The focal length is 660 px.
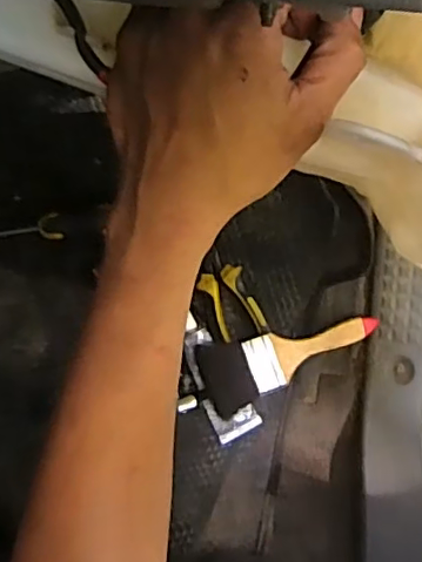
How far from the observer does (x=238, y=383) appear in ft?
2.120

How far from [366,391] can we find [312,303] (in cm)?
10.7

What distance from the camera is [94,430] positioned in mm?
311

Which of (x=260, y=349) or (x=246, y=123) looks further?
(x=260, y=349)

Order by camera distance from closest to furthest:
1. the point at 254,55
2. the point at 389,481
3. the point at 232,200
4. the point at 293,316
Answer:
the point at 254,55, the point at 232,200, the point at 389,481, the point at 293,316

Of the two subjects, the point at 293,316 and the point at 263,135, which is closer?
the point at 263,135

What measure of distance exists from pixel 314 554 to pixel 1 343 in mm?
351

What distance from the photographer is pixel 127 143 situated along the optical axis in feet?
1.048

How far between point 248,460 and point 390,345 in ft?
0.609

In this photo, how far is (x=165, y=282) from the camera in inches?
12.06

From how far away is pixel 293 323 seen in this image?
2.213ft

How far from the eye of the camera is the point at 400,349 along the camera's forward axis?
0.670 metres

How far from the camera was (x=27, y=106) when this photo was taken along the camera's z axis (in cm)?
71.0

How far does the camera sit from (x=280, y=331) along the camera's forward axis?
675mm

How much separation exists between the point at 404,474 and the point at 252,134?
44.3cm

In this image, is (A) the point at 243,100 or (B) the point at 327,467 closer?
(A) the point at 243,100

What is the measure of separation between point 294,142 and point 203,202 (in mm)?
49

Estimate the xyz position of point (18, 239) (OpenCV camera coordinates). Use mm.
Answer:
(-202, -43, 702)

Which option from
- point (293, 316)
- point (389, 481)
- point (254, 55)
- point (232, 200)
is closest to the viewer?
point (254, 55)

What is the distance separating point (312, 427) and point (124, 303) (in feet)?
1.362

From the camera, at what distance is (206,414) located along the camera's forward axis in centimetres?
65.6

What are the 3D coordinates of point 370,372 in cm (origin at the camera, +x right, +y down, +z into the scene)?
(16.4, 9.4, 67.2)

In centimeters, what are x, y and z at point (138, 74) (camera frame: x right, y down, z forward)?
(-3.3, -9.4, 29.9)
